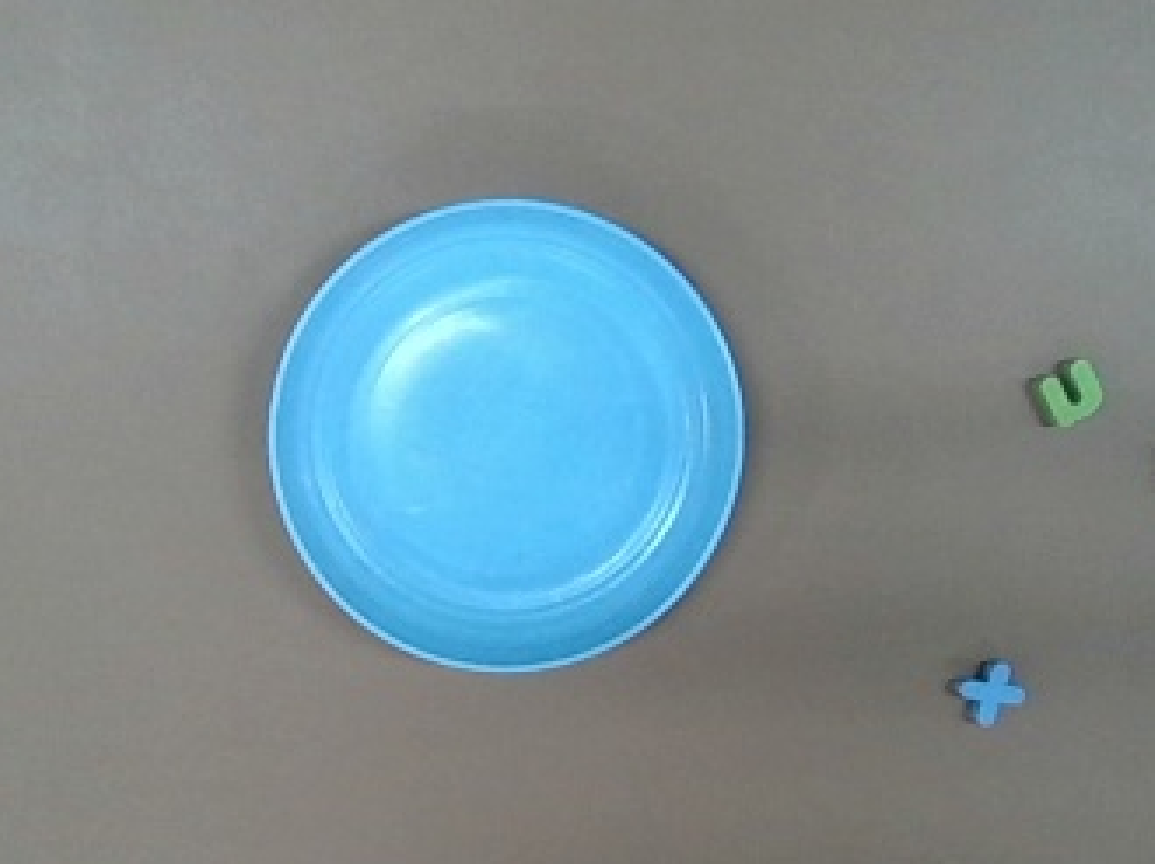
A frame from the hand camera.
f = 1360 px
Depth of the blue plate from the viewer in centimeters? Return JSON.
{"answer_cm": 58.9}
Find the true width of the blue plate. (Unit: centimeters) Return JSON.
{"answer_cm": 19.9}
